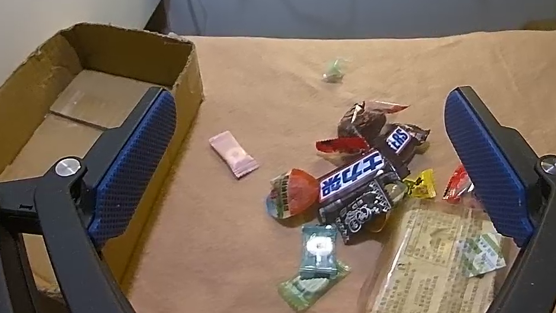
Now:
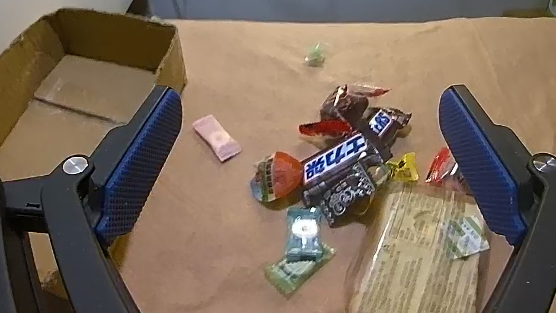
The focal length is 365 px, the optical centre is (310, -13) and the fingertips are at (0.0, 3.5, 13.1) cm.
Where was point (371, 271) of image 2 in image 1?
[385, 289]
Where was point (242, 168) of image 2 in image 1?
[258, 185]
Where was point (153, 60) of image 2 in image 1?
[170, 76]
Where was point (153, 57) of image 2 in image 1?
[171, 73]
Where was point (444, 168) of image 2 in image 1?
[462, 185]
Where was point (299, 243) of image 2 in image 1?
[314, 260]
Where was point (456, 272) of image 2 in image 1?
[472, 290]
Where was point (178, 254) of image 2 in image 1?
[192, 268]
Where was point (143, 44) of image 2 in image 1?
[160, 59]
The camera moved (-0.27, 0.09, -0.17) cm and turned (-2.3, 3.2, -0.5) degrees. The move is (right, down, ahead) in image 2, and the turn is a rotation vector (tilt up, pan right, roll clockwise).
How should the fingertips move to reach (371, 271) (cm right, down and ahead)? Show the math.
In image 1: (385, 289)
Lens distortion: too large to triangulate
Estimated depth ≈ 16.5 cm
Right of the camera ≈ 3.6 cm
Down from the camera ≈ 16.8 cm
From the fingertips = (right, down, depth) - fingertips = (3.6, 16.8, 16.5) - (0.0, 3.5, 13.1) = (3.6, 13.3, 3.4) cm
Between the fingers? no
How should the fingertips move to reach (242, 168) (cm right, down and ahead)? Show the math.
In image 1: (258, 185)
Lens distortion: too large to triangulate
Estimated depth ≈ 26.5 cm
Right of the camera ≈ -5.5 cm
Down from the camera ≈ 14.7 cm
From the fingertips = (right, down, depth) - fingertips = (-5.5, 14.7, 26.5) - (0.0, 3.5, 13.1) = (-5.5, 11.2, 13.4) cm
Between the fingers? no
